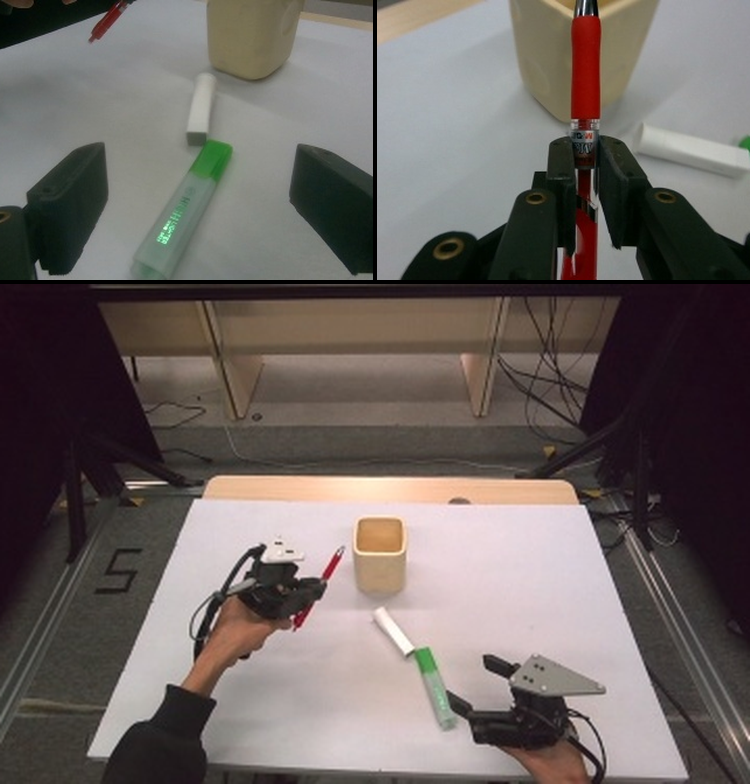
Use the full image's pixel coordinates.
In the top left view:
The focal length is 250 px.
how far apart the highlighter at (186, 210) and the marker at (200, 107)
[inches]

4.1 inches

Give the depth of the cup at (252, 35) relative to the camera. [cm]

26.0 centimeters

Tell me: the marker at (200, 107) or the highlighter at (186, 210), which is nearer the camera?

The highlighter

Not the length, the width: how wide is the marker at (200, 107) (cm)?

1.9 centimeters

